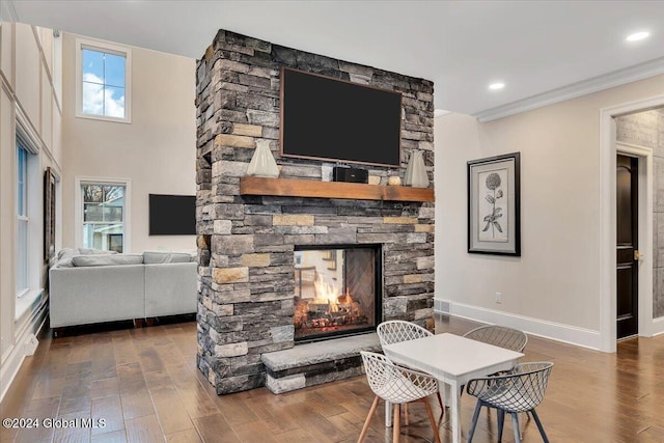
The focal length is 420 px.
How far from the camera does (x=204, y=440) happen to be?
2414 millimetres

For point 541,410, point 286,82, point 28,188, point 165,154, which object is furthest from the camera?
point 165,154

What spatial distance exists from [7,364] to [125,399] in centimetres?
110

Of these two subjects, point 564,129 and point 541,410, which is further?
point 564,129

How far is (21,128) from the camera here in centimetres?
398

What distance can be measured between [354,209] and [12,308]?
117 inches

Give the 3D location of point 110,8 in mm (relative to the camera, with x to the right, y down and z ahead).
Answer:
(-1512, -1452, 2852)

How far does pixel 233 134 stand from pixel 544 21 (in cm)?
243

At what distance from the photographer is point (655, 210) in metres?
5.03

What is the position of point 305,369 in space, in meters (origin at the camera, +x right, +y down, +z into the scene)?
(-0.20, 1.14, 3.21)

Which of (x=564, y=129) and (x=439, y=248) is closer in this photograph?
(x=564, y=129)

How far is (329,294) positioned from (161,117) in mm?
6377

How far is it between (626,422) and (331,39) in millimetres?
3387

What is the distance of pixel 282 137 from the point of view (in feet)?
11.2

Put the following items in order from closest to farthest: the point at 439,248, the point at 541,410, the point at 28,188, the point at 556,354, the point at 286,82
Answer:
the point at 541,410 → the point at 286,82 → the point at 556,354 → the point at 28,188 → the point at 439,248

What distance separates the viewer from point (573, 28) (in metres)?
3.15

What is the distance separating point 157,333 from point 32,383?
1.65 metres

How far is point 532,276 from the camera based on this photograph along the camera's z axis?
4852 mm

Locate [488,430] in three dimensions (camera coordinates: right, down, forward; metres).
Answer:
(0.96, 1.28, 2.56)

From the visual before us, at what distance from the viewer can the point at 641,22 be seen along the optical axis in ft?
10.0

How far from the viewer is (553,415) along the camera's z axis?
9.05 ft

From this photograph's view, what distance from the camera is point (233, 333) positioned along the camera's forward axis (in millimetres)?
3160

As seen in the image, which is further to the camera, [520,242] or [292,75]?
[520,242]
